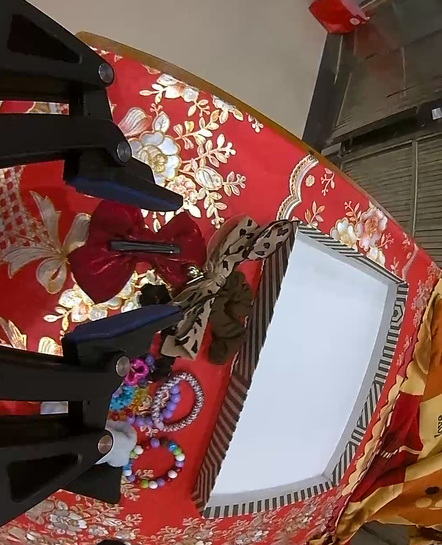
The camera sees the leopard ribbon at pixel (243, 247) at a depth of 21.5 cm.
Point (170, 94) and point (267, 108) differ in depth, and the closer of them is point (170, 94).
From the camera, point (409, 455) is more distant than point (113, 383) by 30.4 cm.
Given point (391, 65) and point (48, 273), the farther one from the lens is point (391, 65).
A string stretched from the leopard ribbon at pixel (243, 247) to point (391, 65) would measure 152.3 cm.
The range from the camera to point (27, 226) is 17.2 cm.
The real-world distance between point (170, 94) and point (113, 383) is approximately 23.1 cm.
